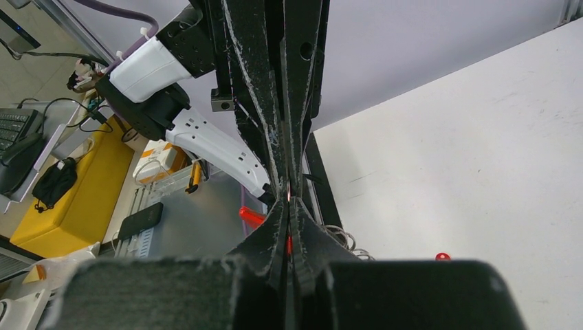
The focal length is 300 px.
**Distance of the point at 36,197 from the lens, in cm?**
roughly 211.1 cm

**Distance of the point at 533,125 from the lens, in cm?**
roughly 55.7 cm

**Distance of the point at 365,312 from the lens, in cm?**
roughly 3.0 cm

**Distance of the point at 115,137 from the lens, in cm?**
roughly 261.5 cm

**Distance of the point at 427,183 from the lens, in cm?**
roughly 56.8 cm

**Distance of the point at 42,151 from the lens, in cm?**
roughly 46.3 cm

